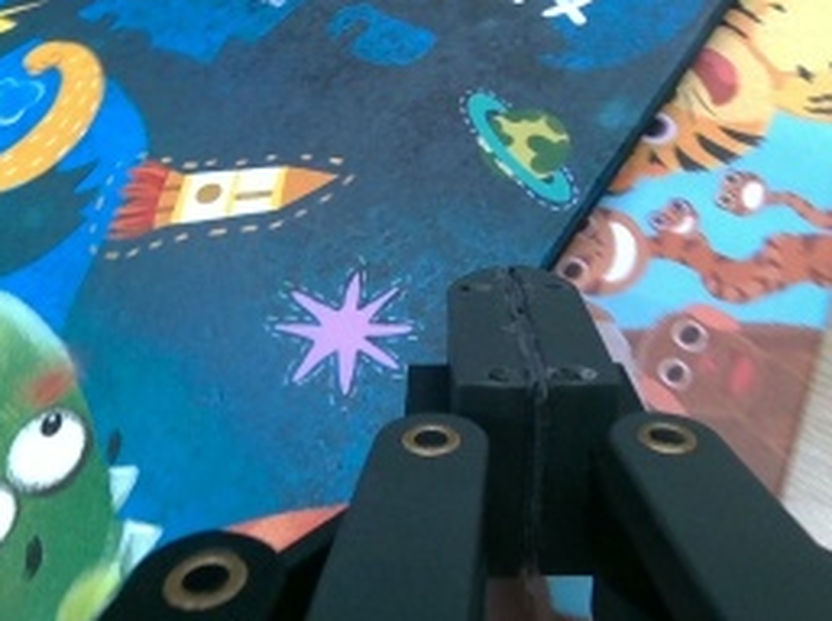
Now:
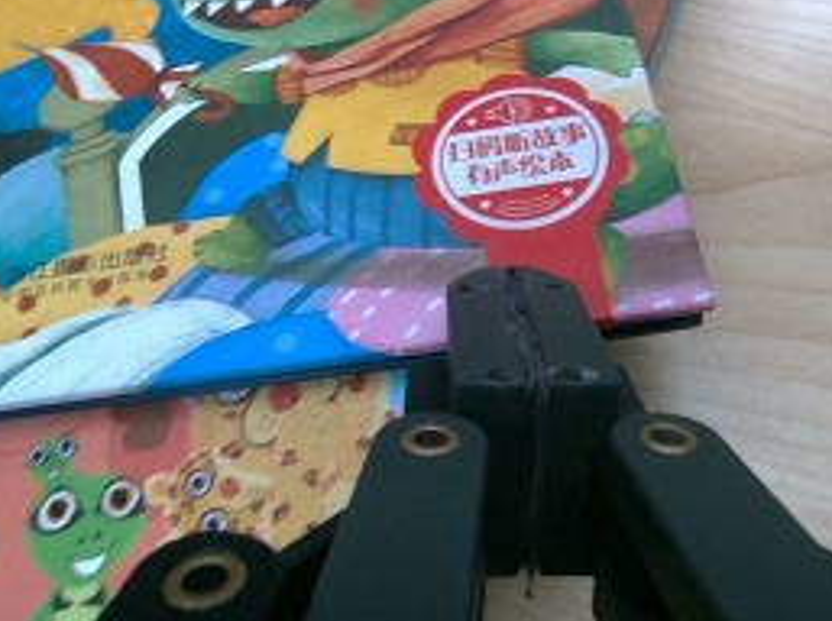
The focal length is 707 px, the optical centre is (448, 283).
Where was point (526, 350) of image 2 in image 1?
on the gripper
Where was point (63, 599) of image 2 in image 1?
out of view
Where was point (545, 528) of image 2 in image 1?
on the gripper
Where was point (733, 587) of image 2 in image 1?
on the gripper
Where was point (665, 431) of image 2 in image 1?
on the gripper
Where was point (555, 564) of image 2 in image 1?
on the gripper
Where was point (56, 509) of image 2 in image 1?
out of view
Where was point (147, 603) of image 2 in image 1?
on the gripper
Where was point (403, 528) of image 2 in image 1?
on the gripper
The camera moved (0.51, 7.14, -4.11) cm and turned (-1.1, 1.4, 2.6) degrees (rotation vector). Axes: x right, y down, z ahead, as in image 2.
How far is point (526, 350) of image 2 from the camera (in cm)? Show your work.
In image 1: it moves with the camera, so can't triangulate
Depth ≈ 7.9 cm
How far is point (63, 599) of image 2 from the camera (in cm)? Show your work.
In image 1: out of view, so can't triangulate
Depth ≈ 10.7 cm
